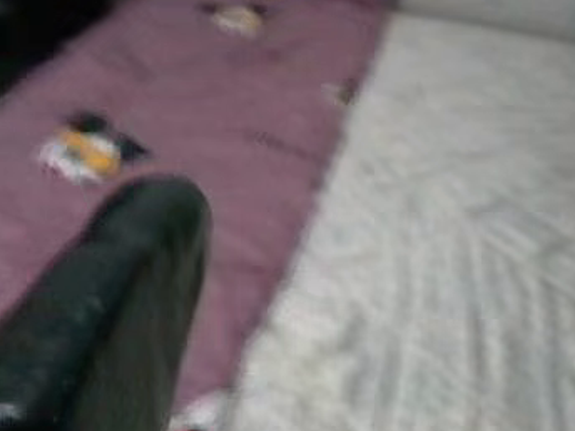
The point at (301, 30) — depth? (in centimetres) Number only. 113.0
